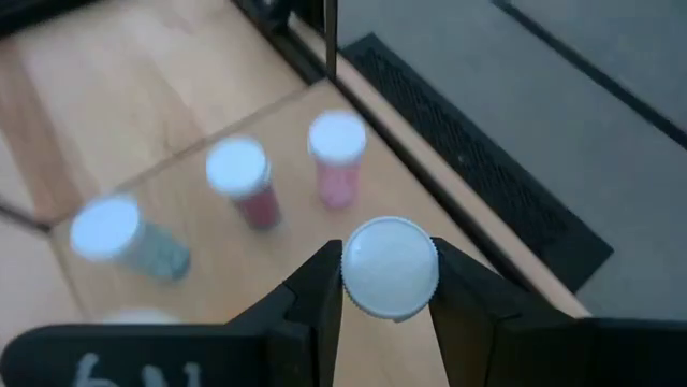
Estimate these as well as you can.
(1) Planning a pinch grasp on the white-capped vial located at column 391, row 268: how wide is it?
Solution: The white-capped vial located at column 391, row 268: about 0.025 meters.
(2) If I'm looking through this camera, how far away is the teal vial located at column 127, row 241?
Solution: The teal vial located at column 127, row 241 sits about 0.133 meters away.
